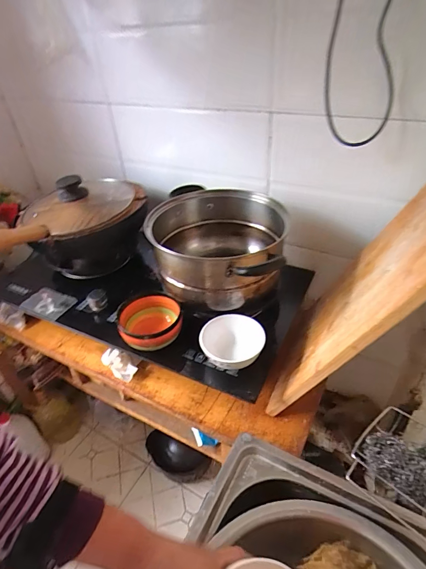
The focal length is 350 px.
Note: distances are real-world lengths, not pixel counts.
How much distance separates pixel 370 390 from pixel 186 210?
656 mm

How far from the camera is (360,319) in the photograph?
49.1 cm

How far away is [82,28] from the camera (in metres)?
0.78

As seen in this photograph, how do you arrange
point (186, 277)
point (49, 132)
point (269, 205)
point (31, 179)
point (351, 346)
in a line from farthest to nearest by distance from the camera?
point (31, 179), point (49, 132), point (269, 205), point (186, 277), point (351, 346)

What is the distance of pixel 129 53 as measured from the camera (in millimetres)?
800

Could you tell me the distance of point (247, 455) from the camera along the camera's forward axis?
56.1cm

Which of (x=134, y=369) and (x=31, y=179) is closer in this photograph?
(x=134, y=369)

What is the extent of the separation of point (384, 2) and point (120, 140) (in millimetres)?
659

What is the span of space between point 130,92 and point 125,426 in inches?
45.28

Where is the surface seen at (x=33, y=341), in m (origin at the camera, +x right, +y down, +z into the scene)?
(-0.435, 0.137, 0.834)

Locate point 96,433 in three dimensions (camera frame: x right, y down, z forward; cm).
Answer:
(-45.6, 58.0, 134.5)

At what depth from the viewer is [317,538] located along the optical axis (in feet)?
1.66

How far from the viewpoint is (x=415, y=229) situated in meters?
0.50

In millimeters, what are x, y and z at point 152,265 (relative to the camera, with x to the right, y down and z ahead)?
(-176, -54, 1005)

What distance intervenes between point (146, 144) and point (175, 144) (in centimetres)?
9.4

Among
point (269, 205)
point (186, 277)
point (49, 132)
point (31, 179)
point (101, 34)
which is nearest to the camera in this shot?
point (186, 277)

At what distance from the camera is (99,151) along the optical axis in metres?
1.00

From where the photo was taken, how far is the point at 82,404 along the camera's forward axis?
136.7cm

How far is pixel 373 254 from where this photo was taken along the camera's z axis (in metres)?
0.61

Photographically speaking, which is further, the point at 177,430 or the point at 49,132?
the point at 49,132

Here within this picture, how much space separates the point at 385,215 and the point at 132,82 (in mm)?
658

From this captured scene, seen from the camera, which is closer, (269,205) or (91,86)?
(269,205)

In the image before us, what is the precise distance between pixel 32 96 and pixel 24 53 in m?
0.14
